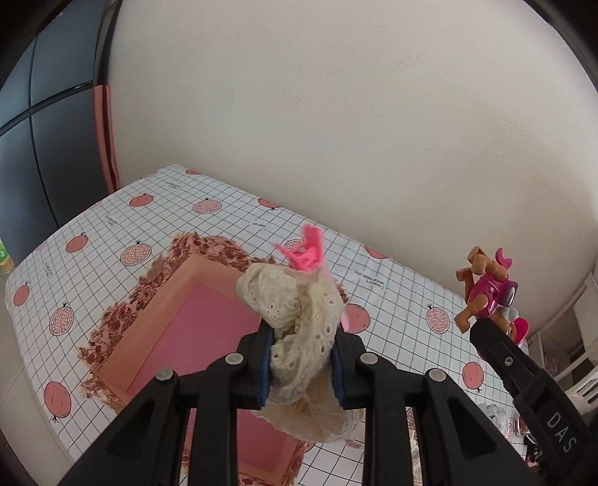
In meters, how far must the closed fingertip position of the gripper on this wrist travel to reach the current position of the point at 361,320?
0.28

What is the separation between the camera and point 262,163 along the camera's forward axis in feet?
1.98

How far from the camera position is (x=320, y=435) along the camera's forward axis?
0.09 metres

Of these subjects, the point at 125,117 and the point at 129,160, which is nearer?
the point at 125,117

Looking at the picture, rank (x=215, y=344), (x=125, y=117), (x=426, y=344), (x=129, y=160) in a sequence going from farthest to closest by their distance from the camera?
1. (x=129, y=160)
2. (x=125, y=117)
3. (x=426, y=344)
4. (x=215, y=344)

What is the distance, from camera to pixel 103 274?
325mm

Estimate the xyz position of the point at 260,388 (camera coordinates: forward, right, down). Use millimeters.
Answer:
(69, -13, 45)

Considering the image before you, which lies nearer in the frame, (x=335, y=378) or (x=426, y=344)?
(x=335, y=378)

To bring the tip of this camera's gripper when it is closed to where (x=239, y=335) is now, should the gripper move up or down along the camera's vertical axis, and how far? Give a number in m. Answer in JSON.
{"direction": "down", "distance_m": 0.078}

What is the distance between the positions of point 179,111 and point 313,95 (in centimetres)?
52.1

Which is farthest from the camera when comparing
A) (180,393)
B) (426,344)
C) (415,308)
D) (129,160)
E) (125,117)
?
(129,160)

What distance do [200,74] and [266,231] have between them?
57.3 centimetres

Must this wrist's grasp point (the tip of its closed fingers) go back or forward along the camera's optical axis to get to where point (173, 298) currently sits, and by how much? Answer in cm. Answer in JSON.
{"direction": "forward", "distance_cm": 16.8}

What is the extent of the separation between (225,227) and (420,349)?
46.2 centimetres

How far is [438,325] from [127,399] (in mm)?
545

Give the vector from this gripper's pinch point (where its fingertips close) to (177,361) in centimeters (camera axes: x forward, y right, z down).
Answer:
(13.2, -16.6, 10.8)

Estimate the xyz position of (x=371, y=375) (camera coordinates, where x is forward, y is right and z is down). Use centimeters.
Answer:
(7.0, 2.6, 4.1)

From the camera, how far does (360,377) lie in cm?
7.3

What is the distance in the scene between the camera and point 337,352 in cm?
8.5

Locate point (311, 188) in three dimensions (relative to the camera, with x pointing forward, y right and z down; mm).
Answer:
(578, 34, -177)

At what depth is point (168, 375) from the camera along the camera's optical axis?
0.210 ft

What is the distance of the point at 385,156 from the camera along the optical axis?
444 mm

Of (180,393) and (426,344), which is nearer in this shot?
(180,393)

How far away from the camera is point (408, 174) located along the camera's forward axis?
0.44m

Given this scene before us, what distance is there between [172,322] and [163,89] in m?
0.86

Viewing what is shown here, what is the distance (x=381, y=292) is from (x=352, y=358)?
1.227ft

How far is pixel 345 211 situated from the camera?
0.57 meters
